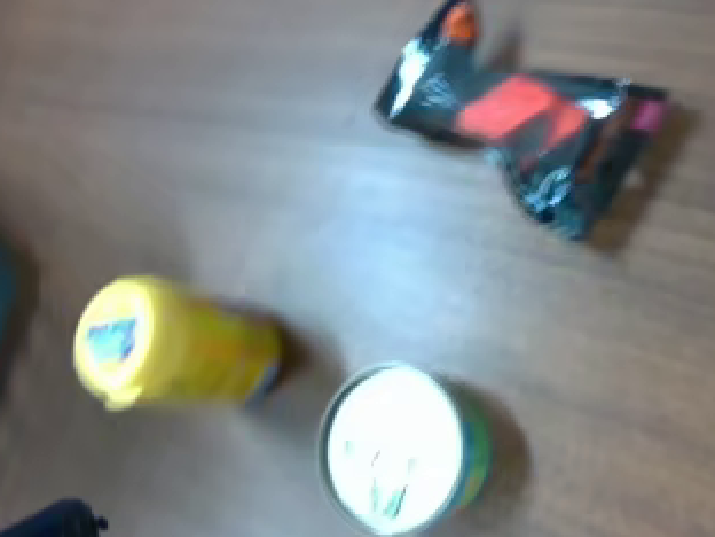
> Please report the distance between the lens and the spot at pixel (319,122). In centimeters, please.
43.7 cm.
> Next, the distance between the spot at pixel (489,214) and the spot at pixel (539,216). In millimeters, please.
33 mm.
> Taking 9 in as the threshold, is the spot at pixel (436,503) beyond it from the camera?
Yep.
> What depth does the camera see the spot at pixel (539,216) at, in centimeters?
34.2 cm.
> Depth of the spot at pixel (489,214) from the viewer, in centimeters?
36.8 cm.
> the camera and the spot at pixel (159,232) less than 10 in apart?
Nope.
